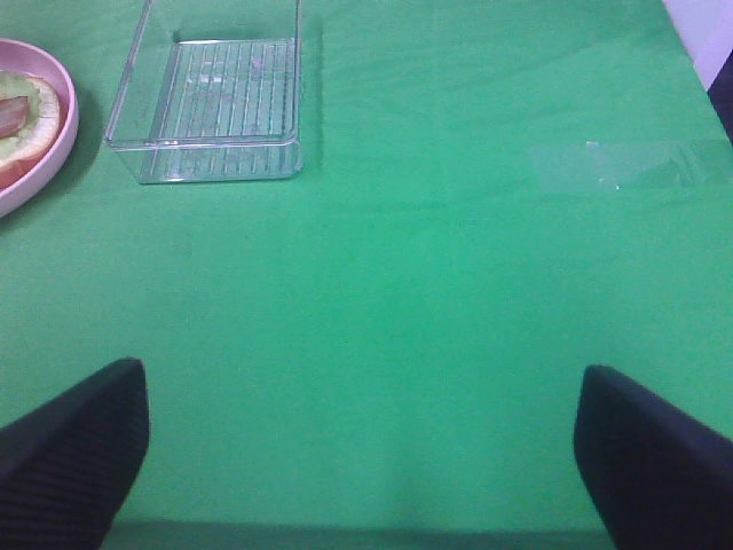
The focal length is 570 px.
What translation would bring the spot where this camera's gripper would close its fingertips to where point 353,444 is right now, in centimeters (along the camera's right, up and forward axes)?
(-0.8, -7.5, 20.3)

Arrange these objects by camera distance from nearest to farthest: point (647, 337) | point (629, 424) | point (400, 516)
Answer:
point (629, 424) → point (400, 516) → point (647, 337)

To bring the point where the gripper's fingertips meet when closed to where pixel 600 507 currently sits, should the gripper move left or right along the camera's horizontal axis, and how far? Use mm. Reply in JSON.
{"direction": "right", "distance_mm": 45}

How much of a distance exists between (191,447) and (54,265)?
0.167m

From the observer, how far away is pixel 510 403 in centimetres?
33.4

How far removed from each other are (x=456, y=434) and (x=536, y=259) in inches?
5.26

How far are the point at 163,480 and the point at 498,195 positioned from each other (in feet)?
0.940

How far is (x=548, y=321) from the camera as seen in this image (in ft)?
1.189

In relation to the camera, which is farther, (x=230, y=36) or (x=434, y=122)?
(x=230, y=36)

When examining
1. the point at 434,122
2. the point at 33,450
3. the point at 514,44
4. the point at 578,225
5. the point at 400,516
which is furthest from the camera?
the point at 514,44

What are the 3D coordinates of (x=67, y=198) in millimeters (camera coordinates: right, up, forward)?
(-221, 41, 426)

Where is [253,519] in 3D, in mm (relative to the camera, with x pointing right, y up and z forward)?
(-60, -139, 304)

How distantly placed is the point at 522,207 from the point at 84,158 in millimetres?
336

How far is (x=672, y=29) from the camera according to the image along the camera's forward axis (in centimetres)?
52.8

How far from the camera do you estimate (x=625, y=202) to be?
1.360 ft

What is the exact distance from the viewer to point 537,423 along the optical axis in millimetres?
328

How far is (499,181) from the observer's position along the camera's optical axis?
0.427m

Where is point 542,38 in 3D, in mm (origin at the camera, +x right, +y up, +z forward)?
(159, 197, 525)

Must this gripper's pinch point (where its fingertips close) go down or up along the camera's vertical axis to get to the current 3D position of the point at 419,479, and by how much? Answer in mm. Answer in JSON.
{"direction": "down", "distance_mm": 91}

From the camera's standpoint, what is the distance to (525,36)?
0.526m

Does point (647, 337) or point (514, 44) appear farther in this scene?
point (514, 44)

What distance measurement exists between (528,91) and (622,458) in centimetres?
42.8

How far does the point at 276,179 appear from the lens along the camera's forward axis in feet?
1.422

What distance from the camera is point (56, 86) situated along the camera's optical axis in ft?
1.516

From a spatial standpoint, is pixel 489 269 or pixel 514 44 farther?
pixel 514 44

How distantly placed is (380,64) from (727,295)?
12.72 inches

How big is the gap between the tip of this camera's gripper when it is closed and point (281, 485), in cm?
21.9
